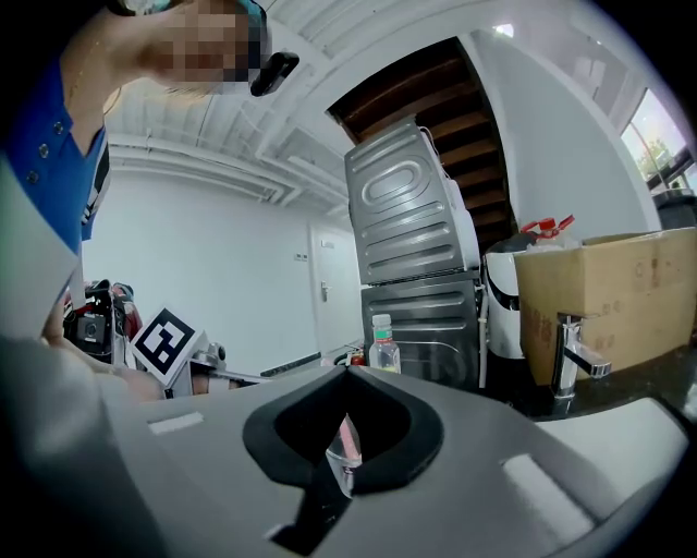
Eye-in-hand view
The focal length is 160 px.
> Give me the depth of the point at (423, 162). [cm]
Approx. 60.3 cm.
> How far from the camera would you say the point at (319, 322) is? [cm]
Approx. 239.1 cm.
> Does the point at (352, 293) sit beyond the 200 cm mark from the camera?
Yes.
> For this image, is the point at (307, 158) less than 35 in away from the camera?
No.
